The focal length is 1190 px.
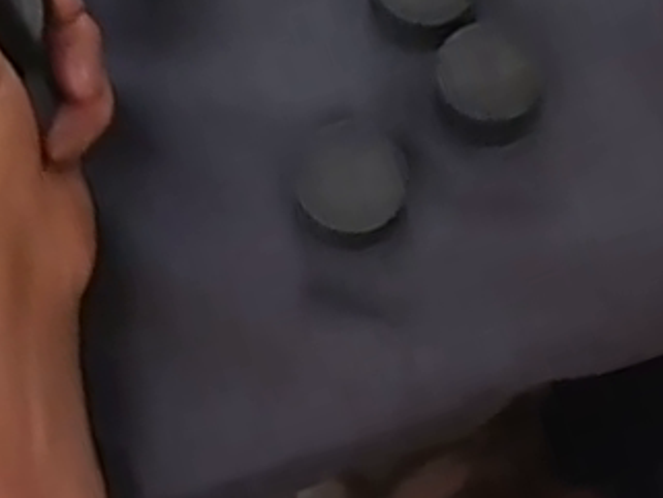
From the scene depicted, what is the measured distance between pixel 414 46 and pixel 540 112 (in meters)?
0.044

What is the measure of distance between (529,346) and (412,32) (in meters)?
0.104

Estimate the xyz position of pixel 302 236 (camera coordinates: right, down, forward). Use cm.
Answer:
(-0.8, -0.4, 34.6)

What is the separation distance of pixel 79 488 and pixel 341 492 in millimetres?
487

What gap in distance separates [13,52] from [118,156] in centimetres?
5.5

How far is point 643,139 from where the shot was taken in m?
0.362

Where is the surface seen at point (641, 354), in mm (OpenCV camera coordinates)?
(91, 31, 345)

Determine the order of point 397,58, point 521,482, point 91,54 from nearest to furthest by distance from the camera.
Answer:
point 91,54, point 397,58, point 521,482

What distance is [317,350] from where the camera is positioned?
0.334 meters

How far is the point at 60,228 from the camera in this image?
309 millimetres

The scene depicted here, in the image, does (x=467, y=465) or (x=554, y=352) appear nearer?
(x=554, y=352)

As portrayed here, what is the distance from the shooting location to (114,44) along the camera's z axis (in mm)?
377

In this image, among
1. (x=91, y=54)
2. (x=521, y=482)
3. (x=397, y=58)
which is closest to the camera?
(x=91, y=54)

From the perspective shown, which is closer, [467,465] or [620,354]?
[620,354]

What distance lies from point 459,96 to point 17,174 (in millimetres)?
130

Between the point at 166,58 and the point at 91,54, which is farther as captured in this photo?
the point at 166,58

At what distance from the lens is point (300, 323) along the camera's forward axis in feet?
1.102

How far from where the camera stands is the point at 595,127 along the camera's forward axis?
1.188 feet

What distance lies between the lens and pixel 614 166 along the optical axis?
358mm

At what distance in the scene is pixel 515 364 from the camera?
0.340 m

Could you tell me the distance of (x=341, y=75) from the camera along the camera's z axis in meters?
0.370

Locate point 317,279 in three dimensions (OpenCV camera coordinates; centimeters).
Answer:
(-0.4, 0.9, 34.1)

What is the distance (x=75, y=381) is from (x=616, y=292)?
156 millimetres
